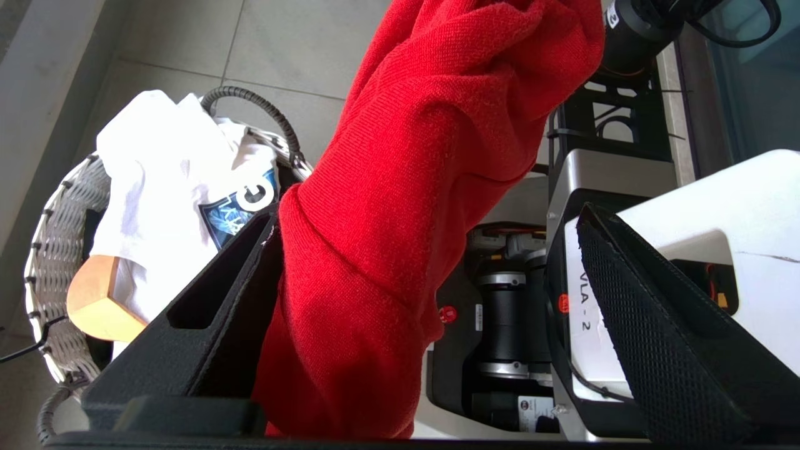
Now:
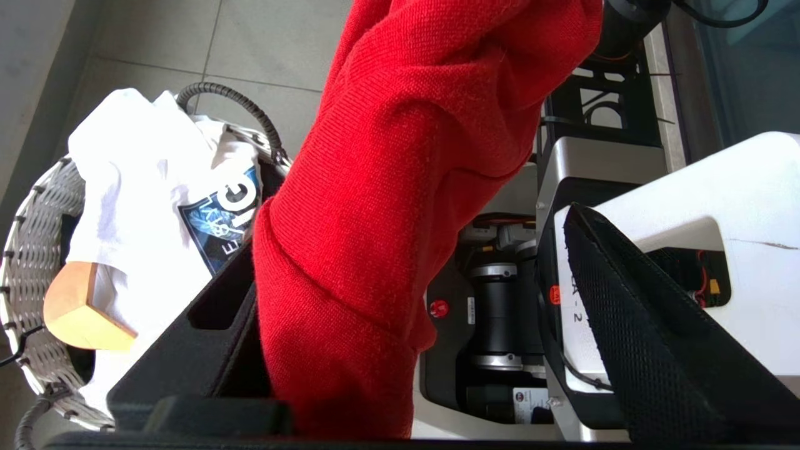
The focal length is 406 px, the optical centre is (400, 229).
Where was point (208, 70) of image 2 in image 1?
[227, 74]
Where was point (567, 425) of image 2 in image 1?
[573, 433]
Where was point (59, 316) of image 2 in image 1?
[81, 307]
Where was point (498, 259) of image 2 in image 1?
[506, 268]
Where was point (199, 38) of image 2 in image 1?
[219, 43]
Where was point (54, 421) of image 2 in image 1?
[72, 408]
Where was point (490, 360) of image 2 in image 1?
[496, 367]
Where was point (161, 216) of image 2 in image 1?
[182, 214]
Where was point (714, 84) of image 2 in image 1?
[725, 101]
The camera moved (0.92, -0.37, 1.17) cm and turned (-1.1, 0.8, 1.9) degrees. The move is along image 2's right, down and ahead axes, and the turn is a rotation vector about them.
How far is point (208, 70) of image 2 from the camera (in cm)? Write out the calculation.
Same point in image 1: (227, 74)
Lens distortion: small
With the camera's turn undone = (227, 74) rotated by (1.1, -0.8, -1.9) degrees = (214, 70)
Parallax in x = 214 − 208 = 6 px, too small to triangulate
Depth by eye ≈ 92.0 cm
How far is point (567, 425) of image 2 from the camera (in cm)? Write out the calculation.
Same point in image 1: (573, 433)
Lens distortion: small
With the camera's turn undone = (573, 433) rotated by (1.1, -0.8, -1.9) degrees = (571, 417)
Parallax in y = 417 − 425 = -8 px, too small to triangulate
Depth by eye ≈ 40.8 cm
